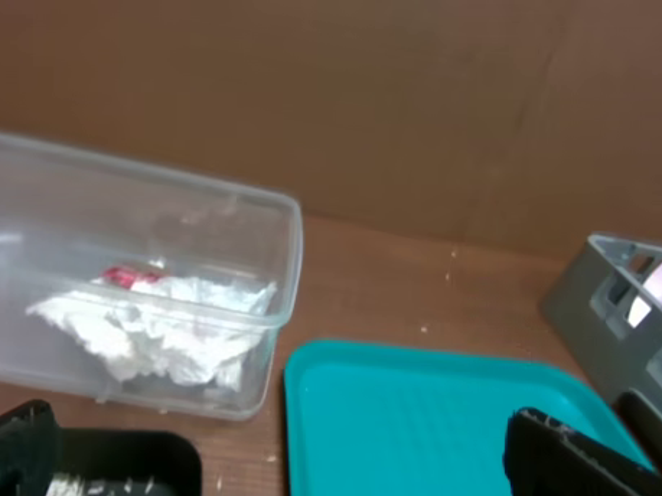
how far should the hand go to the side and up or down to be in front of the black tray located at (111, 456)
A rough figure will do. Reply in plain English. -> Move 10 centimetres left and 16 centimetres down.
Tell me whether the teal tray located at (400, 411) sits left of the fingers. Answer yes or no. -> no
What forward distance along the approach axis separates the fingertips from the black tray located at (111, 456)? A rough figure will do. Reply in plain English. -> I'd say 13 centimetres.
Can you tell how far the teal tray located at (400, 411) is from the camera? A rough figure will do. Reply in plain English. -> The depth is 39 centimetres.
